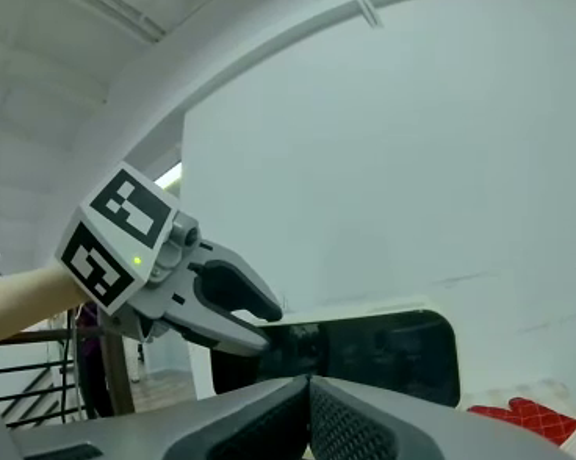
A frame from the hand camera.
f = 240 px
Work out how much farther point x=146, y=158 lies from the camera than point x=393, y=158 does. Measure in centimeters. No need to be exact. Don't use digits.

ninety-four centimetres

Could you estimate how far point x=138, y=388 is from the camera, in centimeters? No need to be exact. Don't use digits.

two hundred seventy-seven centimetres

which one is more distant point x=179, y=301 or point x=116, y=343

point x=116, y=343

Straight-line distance, point x=116, y=343 to point x=146, y=158, in centimeters? No need to be exact. Don't use digits.

one hundred thirty-seven centimetres

how far point x=138, y=388 from point x=373, y=115
Measure in centimeters. No need to be exact. Don't use digits.

four hundred twenty-two centimetres

